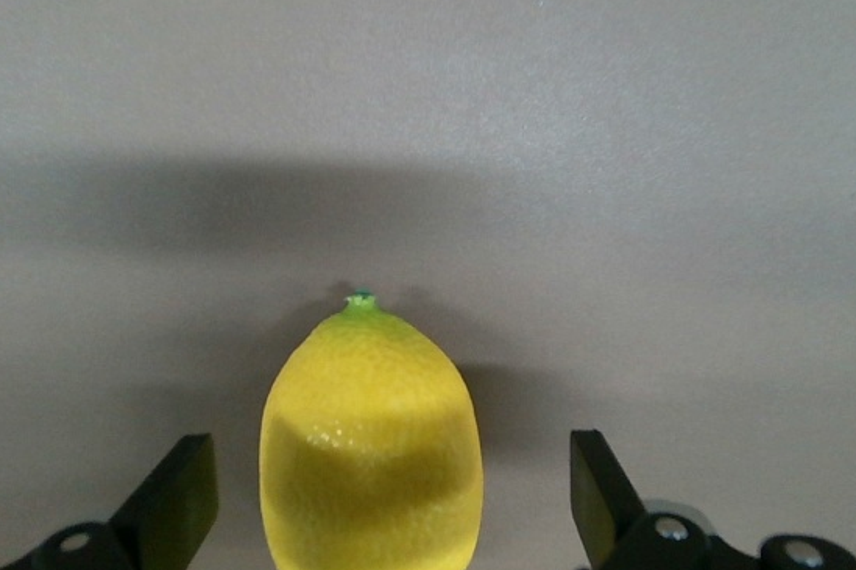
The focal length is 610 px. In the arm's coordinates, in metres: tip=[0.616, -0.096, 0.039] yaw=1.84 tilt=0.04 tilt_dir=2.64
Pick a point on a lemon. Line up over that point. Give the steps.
Lemon: pixel (371, 447)
Going straight down, the gripper lands at: (394, 441)
Offset right in the image ~ -0.005 m
Offset up in the image ~ 0.005 m
Image right, in the arm's axes = (cos(yaw), sin(yaw)) = (cos(1.84), sin(1.84)) = (-0.266, 0.964)
Image up, in the arm's axes = (-sin(yaw), cos(yaw)) = (-0.964, -0.266)
Move = offset right * image right + offset up * image up = -0.005 * (-0.266, 0.964) + 0.005 * (-0.964, -0.266) = (-0.003, -0.006) m
Target = tip + move = (0.616, -0.096) + (-0.003, -0.006) = (0.613, -0.102) m
Distance to move = sqrt((-0.003)**2 + (-0.006)**2) = 0.007 m
Lined up before the move (within 0.02 m)? 0.007 < 0.02, so yes
